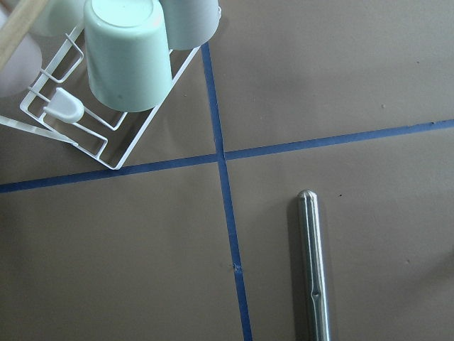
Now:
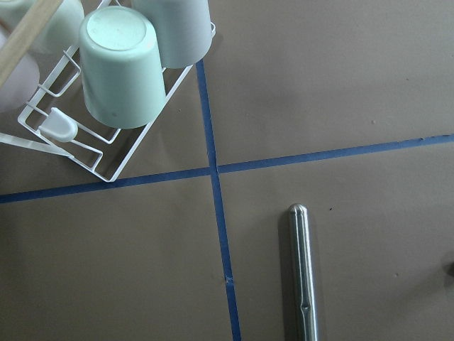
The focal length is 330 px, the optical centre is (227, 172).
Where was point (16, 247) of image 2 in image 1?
[20, 237]
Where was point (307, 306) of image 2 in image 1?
[318, 293]
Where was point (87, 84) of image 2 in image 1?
[92, 64]
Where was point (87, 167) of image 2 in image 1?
[92, 154]
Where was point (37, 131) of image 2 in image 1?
[41, 118]
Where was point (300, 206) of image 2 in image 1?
[309, 192]
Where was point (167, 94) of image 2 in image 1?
[173, 77]
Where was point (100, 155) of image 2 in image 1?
[105, 141]
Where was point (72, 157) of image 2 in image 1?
[76, 144]
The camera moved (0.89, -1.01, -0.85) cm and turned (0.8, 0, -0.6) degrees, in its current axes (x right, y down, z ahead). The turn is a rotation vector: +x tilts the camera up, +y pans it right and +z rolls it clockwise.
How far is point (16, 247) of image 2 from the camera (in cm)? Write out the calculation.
Match in image 1: (20, 237)
Lens distortion: small
With the camera's turn undone = (20, 237) rotated by (-0.8, 0, 0.6) degrees = (19, 240)
Disparity in y = 240 - 247 = -7 px, too small to triangulate
Estimated depth: about 38.6 cm
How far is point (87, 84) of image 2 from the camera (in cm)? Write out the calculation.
Match in image 1: (92, 64)
Lens distortion: small
With the camera's turn undone = (92, 64) rotated by (-0.8, 0, 0.6) degrees = (94, 68)
Disparity in y = 68 - 84 = -16 px
Pixels from centre = 68 - 172 = -104 px
Depth = (focal length * move down - pixels from centre * move ahead) / disparity = (330 * (-1.01) - (-104) * (-0.85)) / (-16) = (-333.3 - 88.4) / (-16) = -421.7 / (-16) = 26.4 cm
